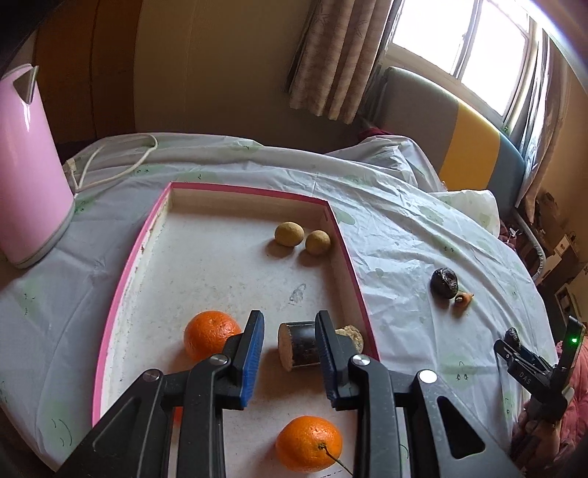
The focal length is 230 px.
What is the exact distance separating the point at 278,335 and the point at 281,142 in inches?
47.19

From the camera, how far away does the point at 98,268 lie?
0.167 metres

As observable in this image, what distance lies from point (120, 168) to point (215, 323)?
0.334 metres

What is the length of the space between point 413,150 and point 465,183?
57.4 centimetres

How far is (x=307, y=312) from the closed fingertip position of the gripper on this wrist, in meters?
0.063

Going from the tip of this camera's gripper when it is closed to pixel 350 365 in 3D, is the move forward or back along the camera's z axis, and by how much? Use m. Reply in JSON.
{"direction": "back", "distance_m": 0.057}

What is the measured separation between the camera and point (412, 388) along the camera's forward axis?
0.199ft

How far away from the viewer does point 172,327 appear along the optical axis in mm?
151

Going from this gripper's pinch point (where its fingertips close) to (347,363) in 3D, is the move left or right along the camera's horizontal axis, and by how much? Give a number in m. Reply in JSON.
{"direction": "right", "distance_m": 0.022}

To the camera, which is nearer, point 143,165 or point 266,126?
point 143,165

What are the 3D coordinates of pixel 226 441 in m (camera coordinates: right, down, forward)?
(-0.041, 0.121, 0.108)

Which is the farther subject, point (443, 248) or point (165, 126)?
point (165, 126)

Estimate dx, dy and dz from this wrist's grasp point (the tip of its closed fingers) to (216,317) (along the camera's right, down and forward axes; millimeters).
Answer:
(-46, 3, 3)

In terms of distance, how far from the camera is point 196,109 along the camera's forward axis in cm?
104.3

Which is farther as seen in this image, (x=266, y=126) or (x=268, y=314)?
(x=266, y=126)

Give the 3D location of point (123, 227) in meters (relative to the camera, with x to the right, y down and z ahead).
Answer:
(-0.188, -0.034, 0.205)

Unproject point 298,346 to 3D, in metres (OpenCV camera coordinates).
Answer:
(0.006, 0.056, 0.134)

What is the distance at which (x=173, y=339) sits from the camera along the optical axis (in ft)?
0.477

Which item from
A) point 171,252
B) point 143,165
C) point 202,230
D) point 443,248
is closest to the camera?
point 171,252

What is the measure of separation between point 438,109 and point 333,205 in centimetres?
97.4

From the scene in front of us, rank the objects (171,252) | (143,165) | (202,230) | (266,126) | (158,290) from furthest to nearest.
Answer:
(266,126), (143,165), (202,230), (171,252), (158,290)

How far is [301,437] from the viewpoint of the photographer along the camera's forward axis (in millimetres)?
98

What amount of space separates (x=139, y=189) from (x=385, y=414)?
33.8 centimetres

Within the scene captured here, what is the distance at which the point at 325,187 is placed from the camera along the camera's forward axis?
33.4cm

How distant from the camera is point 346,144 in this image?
3.475 ft

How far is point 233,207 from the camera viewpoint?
9.75 inches

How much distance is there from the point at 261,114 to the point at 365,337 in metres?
1.225
